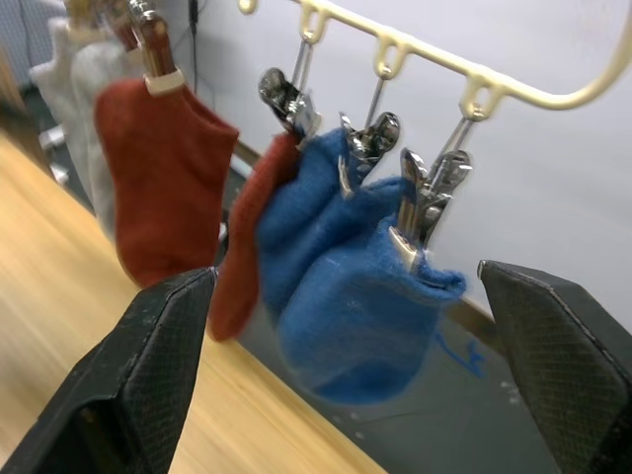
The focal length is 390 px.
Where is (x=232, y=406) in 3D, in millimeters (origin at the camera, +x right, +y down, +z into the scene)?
(-65, 134, 296)

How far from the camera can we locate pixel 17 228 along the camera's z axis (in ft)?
1.18

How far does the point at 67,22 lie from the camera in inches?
9.38

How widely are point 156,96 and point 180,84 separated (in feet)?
0.05

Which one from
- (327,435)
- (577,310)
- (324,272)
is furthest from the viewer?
(327,435)

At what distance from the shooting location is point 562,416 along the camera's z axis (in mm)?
70

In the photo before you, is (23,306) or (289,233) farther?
(23,306)

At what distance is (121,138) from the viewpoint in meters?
0.25

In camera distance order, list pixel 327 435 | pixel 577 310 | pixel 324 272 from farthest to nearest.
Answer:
pixel 327 435
pixel 324 272
pixel 577 310

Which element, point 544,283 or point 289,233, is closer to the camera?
point 544,283

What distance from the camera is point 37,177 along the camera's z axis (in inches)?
15.87

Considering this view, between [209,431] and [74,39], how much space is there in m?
0.28

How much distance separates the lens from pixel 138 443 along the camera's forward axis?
2.46 inches

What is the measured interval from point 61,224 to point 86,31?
208mm

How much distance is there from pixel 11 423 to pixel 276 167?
0.26 metres

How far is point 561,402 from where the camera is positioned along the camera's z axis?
7.0 cm

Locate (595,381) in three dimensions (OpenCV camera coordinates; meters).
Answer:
(0.046, 0.025, 0.063)

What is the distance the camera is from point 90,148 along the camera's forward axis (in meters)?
0.28

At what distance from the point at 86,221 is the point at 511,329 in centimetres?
40.0

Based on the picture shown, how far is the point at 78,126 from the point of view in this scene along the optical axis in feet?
0.94

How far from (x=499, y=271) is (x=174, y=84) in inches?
8.62

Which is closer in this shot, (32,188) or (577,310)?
(577,310)

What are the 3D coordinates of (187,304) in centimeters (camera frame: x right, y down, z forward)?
(-2.8, 1.6, 8.3)
